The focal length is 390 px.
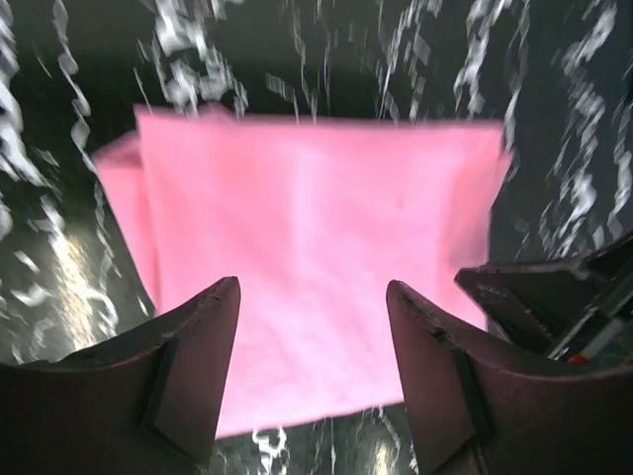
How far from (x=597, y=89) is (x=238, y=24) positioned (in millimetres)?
321

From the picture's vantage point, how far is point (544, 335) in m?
0.218

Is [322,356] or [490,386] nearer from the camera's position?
[490,386]

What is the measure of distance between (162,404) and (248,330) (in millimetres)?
182

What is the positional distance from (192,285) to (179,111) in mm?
110

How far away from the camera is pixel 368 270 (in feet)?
0.901

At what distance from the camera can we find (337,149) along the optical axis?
263 millimetres

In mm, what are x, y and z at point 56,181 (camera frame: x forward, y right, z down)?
(226, -154, -35)

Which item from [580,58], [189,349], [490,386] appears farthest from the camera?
[580,58]

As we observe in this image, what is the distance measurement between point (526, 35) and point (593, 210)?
175 mm

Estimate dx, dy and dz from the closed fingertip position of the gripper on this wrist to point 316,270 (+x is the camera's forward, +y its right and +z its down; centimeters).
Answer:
(11.7, 0.1, 0.1)

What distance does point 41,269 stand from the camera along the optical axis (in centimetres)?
22.9

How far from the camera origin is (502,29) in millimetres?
306

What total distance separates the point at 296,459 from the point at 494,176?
10.56 inches

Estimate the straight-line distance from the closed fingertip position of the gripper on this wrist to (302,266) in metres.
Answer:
0.115

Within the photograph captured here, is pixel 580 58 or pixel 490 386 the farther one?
pixel 580 58

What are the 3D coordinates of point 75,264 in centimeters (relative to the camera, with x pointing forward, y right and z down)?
(23.5, -14.9, 1.4)

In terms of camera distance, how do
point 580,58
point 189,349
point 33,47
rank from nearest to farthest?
point 189,349
point 33,47
point 580,58

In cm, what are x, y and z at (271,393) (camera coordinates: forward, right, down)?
(26.1, -3.2, 10.3)

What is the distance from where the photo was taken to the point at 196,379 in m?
0.100

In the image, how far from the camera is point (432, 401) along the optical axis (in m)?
0.094

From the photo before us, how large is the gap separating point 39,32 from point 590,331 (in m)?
0.336

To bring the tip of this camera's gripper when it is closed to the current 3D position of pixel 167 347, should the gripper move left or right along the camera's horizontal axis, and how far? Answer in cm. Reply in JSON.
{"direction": "left", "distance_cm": 3.1}

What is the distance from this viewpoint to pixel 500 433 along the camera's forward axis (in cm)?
6.1

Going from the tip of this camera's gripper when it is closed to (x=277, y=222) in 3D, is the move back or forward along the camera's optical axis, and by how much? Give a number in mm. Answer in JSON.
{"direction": "forward", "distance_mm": 108}

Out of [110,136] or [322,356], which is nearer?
[110,136]

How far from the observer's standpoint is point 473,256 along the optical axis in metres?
0.297
